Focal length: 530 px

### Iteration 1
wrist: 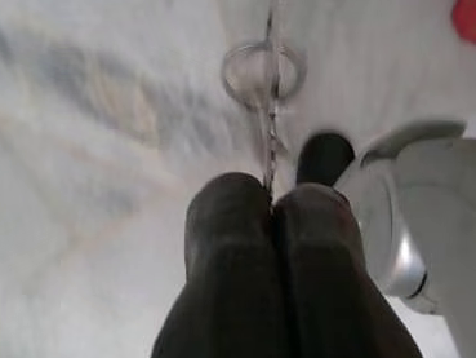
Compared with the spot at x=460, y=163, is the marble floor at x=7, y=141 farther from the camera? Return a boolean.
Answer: true
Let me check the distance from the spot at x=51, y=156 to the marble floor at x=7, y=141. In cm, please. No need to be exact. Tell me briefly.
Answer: It's about 6 cm.
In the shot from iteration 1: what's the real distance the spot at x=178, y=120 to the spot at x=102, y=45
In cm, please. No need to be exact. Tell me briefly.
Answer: Approximately 13 cm.

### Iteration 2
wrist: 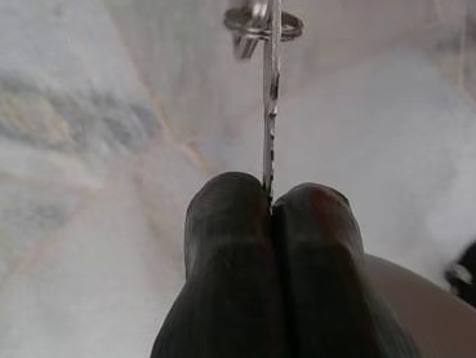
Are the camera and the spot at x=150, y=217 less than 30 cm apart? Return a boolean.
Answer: false
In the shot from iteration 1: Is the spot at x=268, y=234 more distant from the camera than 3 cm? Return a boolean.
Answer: true

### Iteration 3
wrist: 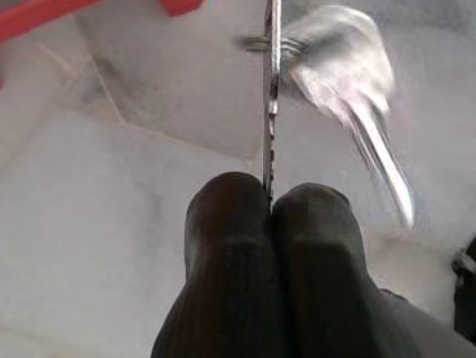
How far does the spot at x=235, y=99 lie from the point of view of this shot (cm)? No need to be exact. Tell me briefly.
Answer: Depth: 66 cm.
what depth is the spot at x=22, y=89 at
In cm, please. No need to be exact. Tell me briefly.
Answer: Looks like 66 cm.
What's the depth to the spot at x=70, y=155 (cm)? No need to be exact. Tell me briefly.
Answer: The depth is 66 cm.

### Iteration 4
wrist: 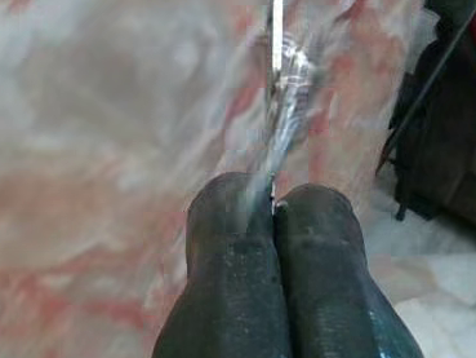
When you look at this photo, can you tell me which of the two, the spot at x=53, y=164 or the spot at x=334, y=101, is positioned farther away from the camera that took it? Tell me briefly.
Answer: The spot at x=334, y=101 is the more distant one.
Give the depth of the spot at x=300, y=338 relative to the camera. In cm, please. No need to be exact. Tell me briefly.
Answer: 6 cm from the camera.
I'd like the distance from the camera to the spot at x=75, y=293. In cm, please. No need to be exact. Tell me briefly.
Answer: I'd say 43 cm.
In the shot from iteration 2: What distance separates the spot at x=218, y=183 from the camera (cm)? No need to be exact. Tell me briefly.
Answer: Roughly 10 cm from the viewpoint.
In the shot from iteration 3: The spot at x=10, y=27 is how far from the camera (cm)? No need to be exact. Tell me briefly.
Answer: I'd say 54 cm.
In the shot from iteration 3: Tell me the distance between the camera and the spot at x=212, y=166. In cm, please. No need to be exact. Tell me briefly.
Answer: Close to 65 cm.
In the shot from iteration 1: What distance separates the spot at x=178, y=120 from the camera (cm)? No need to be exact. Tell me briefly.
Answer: 64 cm, roughly.
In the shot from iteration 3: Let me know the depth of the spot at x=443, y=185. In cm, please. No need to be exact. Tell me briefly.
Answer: It's about 65 cm away.
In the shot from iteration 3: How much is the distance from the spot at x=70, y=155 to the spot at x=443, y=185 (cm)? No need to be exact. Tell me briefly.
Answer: roughly 47 cm
